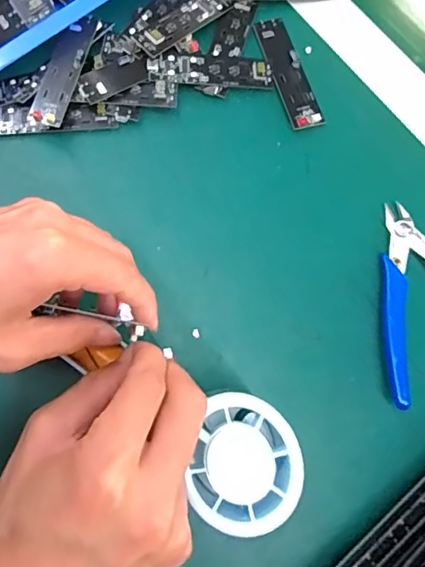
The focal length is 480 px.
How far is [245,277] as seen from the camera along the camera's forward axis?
32.6 centimetres

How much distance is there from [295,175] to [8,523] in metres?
0.254

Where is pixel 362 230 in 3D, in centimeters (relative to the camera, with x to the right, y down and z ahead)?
(9.7, -4.2, 33.9)

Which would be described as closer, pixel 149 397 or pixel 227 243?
pixel 149 397

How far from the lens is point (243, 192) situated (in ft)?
1.081

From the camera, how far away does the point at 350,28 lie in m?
0.355

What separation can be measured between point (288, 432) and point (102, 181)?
0.181 metres

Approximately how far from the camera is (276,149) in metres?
0.334

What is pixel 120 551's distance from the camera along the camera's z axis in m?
0.207

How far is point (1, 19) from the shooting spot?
0.899 ft

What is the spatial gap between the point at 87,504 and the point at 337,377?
0.600 ft

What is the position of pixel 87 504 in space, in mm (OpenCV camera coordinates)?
(-48, 76, 195)

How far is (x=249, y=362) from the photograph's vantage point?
320mm

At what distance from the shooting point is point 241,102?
32.9 centimetres

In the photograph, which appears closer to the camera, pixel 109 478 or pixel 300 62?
pixel 109 478

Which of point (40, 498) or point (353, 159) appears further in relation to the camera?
point (353, 159)

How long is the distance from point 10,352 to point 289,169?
219mm

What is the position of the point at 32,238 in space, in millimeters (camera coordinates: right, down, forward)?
(-75, -20, 192)

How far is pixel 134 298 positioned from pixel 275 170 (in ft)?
0.509

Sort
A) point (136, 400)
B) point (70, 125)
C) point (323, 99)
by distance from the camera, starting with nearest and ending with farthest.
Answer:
point (136, 400), point (70, 125), point (323, 99)

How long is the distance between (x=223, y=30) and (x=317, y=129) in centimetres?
10.1

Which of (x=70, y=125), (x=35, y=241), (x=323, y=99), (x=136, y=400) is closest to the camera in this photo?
(x=35, y=241)

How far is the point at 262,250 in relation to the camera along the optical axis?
0.329m
